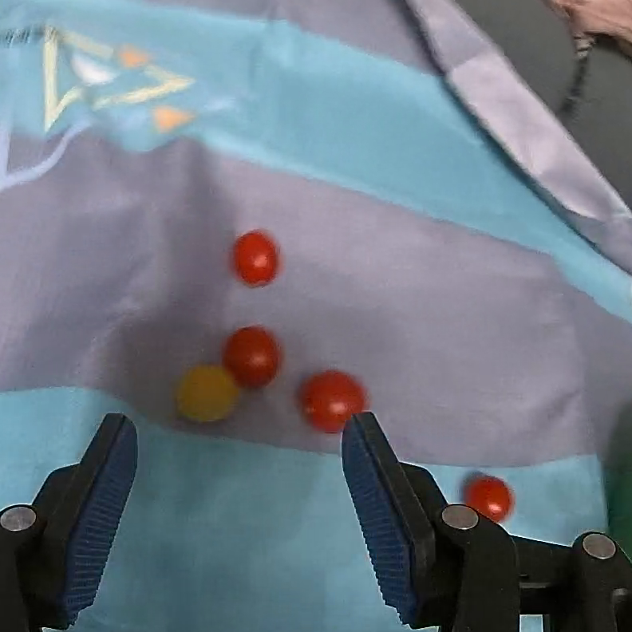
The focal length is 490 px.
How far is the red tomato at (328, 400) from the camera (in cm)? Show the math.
Physical size ≈ 2.9 cm
Edge pixels: (307, 419), (354, 379)
Apparent size = √((354 - 307)² + (419 - 379)²) = 62 px
Distance = focal length × physical size / apparent size = 490 × 2.9 / 62 = 22.9 cm
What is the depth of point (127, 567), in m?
0.166
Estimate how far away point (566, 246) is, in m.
0.399
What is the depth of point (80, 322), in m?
0.202
